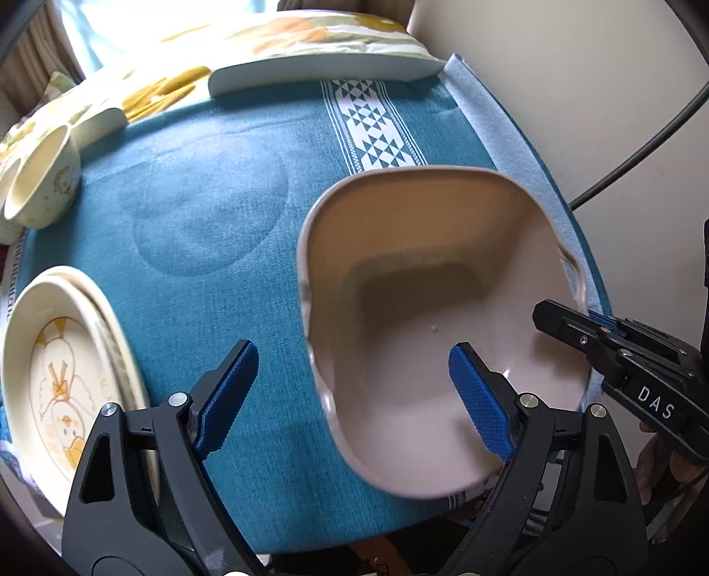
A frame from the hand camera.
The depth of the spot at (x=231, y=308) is 153 mm.
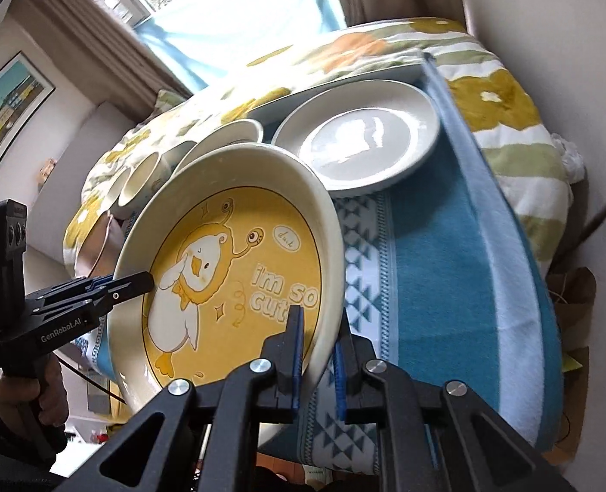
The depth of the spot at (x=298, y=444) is 153 mm.
